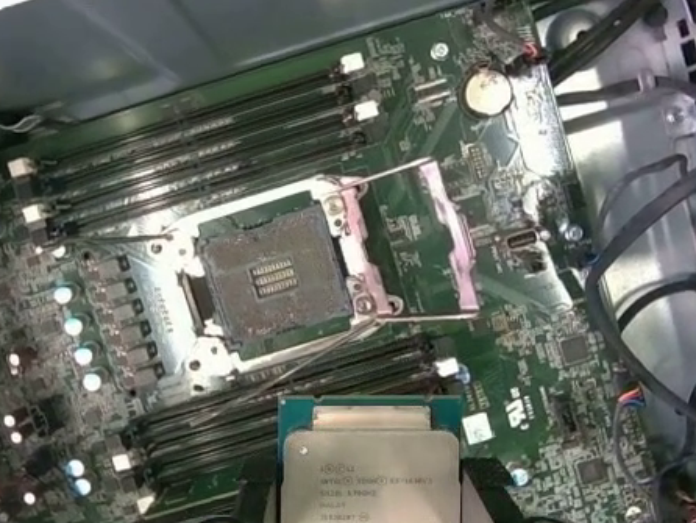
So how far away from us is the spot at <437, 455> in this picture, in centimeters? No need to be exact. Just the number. 15
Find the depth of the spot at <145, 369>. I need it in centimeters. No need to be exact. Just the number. 28
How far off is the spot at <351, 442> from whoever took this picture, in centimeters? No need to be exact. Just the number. 15
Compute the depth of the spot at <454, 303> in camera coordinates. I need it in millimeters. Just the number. 284
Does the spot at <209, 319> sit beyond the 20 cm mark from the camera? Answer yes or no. Yes.
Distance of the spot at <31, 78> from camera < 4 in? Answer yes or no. No.
